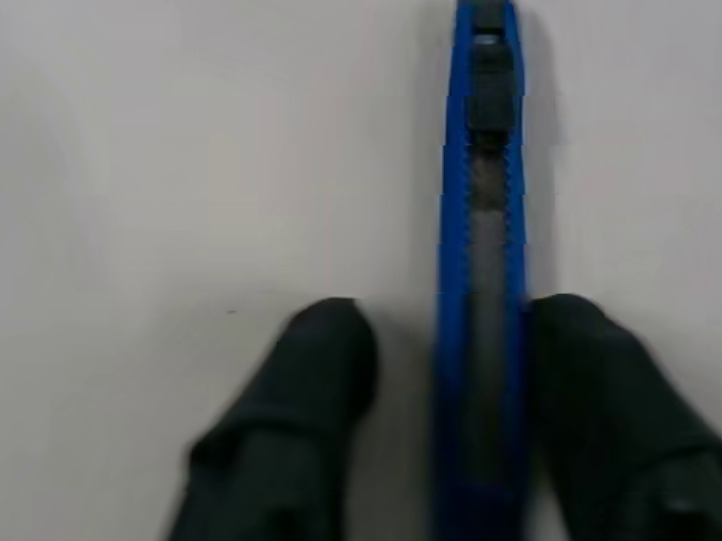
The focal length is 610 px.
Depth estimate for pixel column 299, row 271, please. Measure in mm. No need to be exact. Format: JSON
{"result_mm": 115}
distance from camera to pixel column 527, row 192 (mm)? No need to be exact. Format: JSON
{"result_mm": 115}
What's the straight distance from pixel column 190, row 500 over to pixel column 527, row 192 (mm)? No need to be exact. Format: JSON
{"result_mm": 79}
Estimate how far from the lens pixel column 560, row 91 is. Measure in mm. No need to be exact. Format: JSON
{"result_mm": 126}
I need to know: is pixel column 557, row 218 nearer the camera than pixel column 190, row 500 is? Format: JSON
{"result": false}
